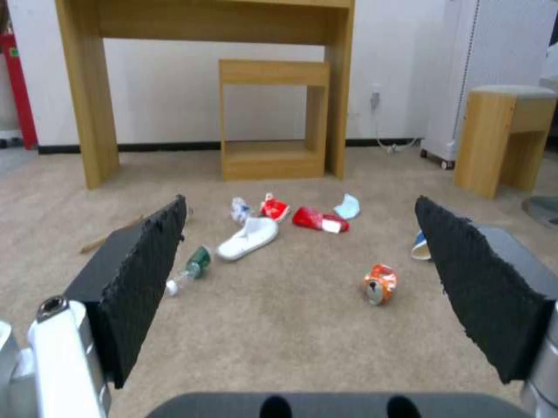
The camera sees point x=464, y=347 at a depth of 661 mm.
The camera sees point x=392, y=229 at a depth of 1120 mm.
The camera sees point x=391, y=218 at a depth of 1206 mm.
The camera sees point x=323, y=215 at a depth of 1114 mm.
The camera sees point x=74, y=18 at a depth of 1251 mm.
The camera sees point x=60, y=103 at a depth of 1798 mm.
